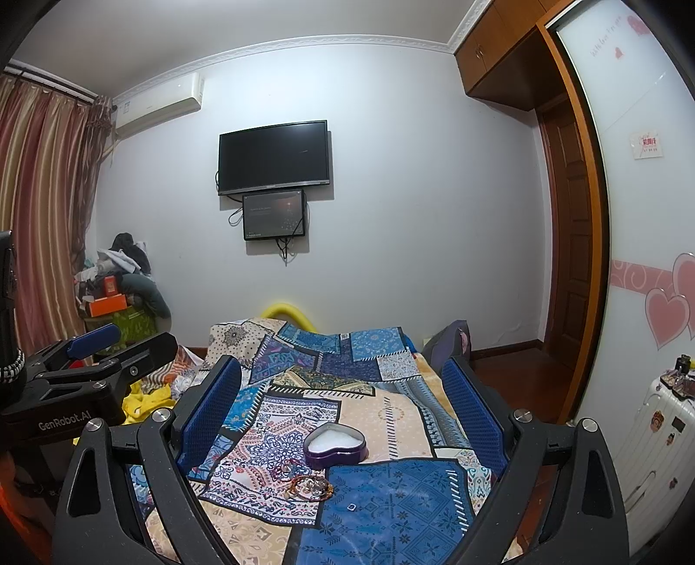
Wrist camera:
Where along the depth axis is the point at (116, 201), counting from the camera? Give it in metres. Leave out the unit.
1.58
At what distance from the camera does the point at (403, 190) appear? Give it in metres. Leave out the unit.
1.62
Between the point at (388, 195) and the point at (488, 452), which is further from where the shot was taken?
point at (388, 195)
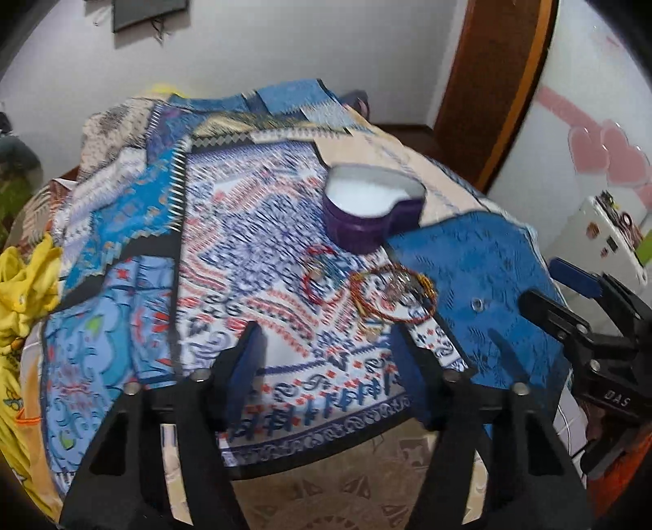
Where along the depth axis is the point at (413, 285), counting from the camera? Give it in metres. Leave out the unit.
0.18
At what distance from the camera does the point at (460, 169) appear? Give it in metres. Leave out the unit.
1.70
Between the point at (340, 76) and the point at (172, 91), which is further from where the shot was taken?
point at (340, 76)
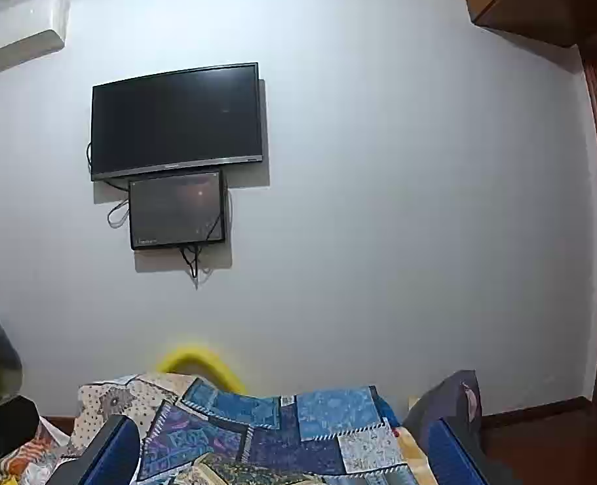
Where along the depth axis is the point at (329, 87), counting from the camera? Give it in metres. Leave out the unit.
1.67
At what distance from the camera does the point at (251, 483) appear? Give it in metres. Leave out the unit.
0.51
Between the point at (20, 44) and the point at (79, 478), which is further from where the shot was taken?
point at (20, 44)
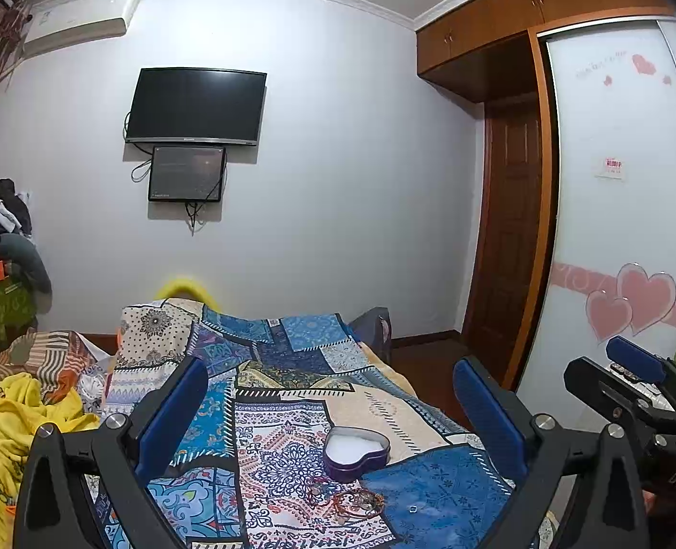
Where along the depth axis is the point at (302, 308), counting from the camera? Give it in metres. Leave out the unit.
1.78
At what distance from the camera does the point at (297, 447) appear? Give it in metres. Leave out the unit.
0.40
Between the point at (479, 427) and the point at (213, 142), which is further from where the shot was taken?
point at (213, 142)
